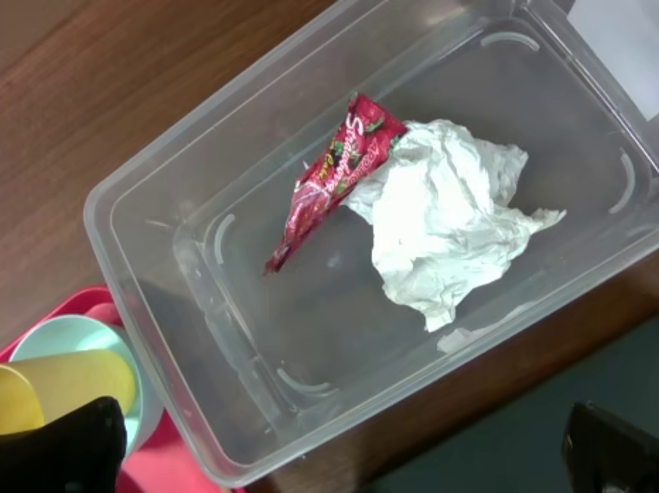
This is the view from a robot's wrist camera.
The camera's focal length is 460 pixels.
Tell me how to nudge the arm so it's aiming right at the small red foil wrapper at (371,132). Roughly is fine.
16mm to the right, 19mm up
what is distance of the yellow cup to the camera
Roughly is fine.
260mm
how far forward along the tool axis is the small red foil wrapper relative to the finger tips
Roughly is fine.
229mm
Sideways, where's the yellow cup compared to the fingertips? Roughly is fine.
180mm to the left
